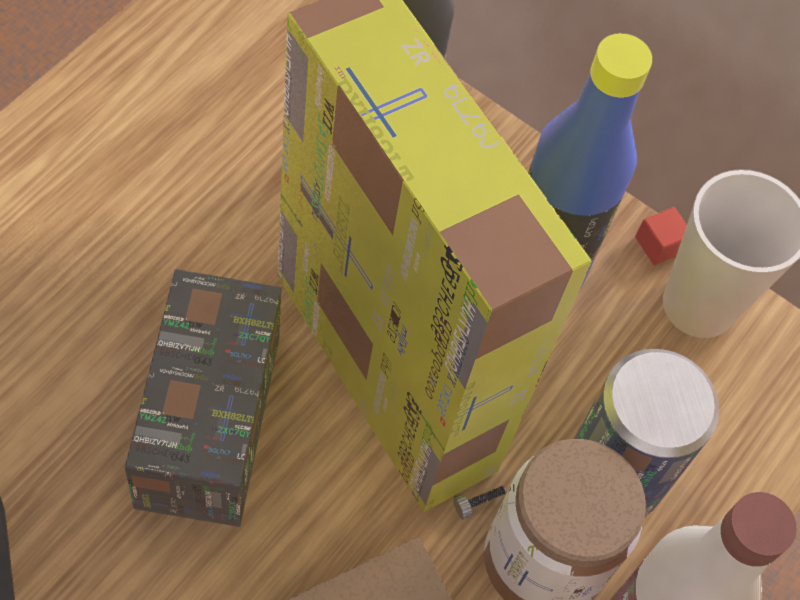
What is the distance between the camera and the point at (x=147, y=405)? I need it in mm. Return JSON.
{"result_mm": 792}
Can you estimate how far the bottle at pixel (x=594, y=143) is from the jar at pixel (x=565, y=523)? I need it in mm. Return JSON.
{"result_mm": 215}
Which has the larger distance to the camera, the cup at pixel (x=744, y=235) or the can at pixel (x=654, y=417)? Return JSON.
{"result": "cup"}
